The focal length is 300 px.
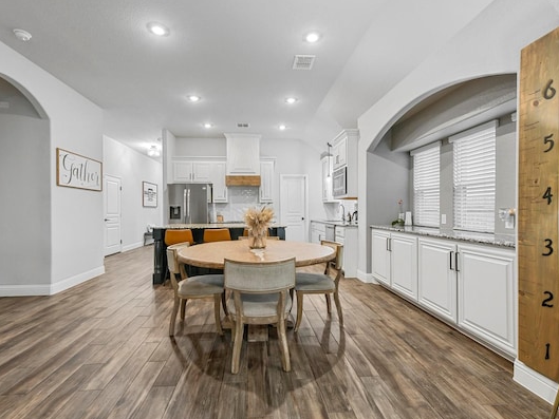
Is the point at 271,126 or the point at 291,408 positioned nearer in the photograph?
the point at 291,408

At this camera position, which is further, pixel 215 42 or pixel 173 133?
pixel 173 133

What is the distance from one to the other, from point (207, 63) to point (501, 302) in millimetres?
3699

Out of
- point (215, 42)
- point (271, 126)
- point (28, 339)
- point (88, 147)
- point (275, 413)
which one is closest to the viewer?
point (275, 413)

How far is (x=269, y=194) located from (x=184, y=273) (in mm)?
4414

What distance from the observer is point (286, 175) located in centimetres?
757

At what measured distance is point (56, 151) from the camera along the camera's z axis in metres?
3.84

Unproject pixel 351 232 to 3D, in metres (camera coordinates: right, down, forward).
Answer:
(1.15, 0.38, 4.87)

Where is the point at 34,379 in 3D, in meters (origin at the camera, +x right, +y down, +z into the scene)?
(-1.62, 1.12, 1.90)

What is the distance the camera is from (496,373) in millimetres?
2074

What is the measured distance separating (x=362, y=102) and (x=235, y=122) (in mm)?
2678

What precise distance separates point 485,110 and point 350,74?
5.25 feet

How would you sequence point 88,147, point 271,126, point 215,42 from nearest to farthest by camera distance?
point 215,42 → point 88,147 → point 271,126

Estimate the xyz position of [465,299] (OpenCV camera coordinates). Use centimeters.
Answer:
(156, 75, 257)

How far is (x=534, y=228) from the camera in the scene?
182cm

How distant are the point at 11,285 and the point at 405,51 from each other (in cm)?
539

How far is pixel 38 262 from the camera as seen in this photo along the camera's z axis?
372cm

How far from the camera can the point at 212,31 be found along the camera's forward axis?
9.46ft

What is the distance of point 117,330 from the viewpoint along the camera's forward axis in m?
2.71

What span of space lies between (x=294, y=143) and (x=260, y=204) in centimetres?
182

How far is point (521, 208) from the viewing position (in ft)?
6.25

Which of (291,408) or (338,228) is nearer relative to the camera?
(291,408)

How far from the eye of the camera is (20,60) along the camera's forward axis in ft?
10.8
